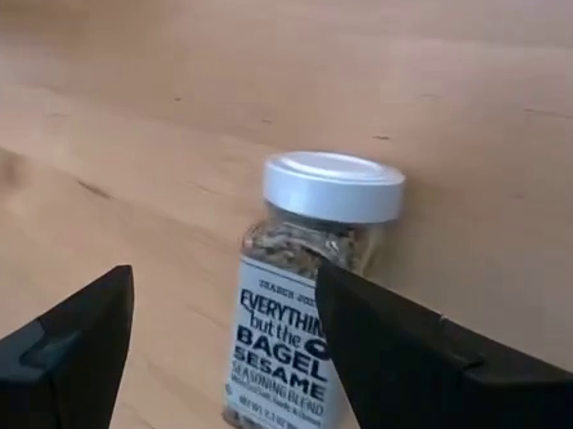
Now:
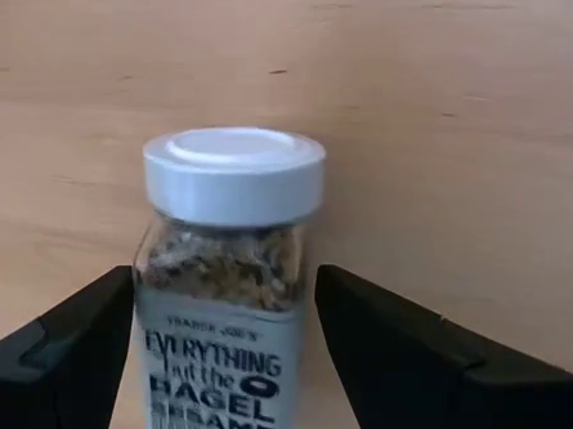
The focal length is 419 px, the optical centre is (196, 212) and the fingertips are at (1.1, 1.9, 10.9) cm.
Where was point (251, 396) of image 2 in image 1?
[312, 356]
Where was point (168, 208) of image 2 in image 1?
[273, 199]
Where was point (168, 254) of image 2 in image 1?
[267, 237]
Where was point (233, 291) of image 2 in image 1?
[310, 272]
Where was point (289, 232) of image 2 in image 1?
[364, 237]
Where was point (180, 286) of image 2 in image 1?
[272, 262]
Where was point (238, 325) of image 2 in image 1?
[311, 296]
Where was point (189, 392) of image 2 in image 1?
[265, 345]
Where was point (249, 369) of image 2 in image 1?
[313, 333]
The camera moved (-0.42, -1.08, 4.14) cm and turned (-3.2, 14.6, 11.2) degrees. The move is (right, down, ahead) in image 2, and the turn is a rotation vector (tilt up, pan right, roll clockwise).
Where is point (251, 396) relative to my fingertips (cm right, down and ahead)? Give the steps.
In image 1: (312, 356)
Lens distortion: small
With the camera's turn undone = (312, 356) rotated by (3.2, -14.6, -11.2) degrees = (224, 311)
Shift in y = 311 - 396 = -85 px
Pixels from centre = 311 - 212 = 99 px
Depth = (focal length × move down - pixels from centre × move ahead) / shift = (419 × (-1.08) - 99 × 4.14) / (-85) = (-452.52 - 409.86) / (-85) = -862.38 / (-85) = 10.1 cm
Right of the camera = (x - centre x) × depth / focal length = (251 - 196) × 10.1 / 419 = 1.3 cm
Down from the camera = (y - centre y) × depth / focal length = (396 - 212) × 10.1 / 419 = 4.4 cm
From the fingertips = (right, down, depth) - fingertips = (1.3, 4.4, 10.1) - (1.1, 1.9, 10.9) = (0.2, 2.5, -0.8) cm
Between the fingers? no
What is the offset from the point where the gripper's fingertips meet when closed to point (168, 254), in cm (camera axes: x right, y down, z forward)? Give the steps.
In image 1: (267, 237)
Lens distortion: small
With the camera's turn undone = (267, 237) rotated by (3.2, -14.6, -11.2) degrees = (161, 210)
Shift in y = 210 - 254 = -44 px
Pixels from centre = 210 - 212 = -2 px
Depth = (focal length × move down - pixels from centre × move ahead) / shift = (419 × (-1.08) - (-2) × 4.14) / (-44) = (-452.52 - (-8.28)) / (-44) = -444.24 / (-44) = 10.1 cm
Right of the camera = (x - centre x) × depth / focal length = (168 - 196) × 10.1 / 419 = -0.7 cm
Down from the camera = (y - centre y) × depth / focal length = (254 - 212) × 10.1 / 419 = 1.0 cm
From the fingertips = (right, down, depth) - fingertips = (-0.7, 1.0, 10.1) - (1.1, 1.9, 10.9) = (-1.8, -0.9, -0.8) cm
Between the fingers? maybe
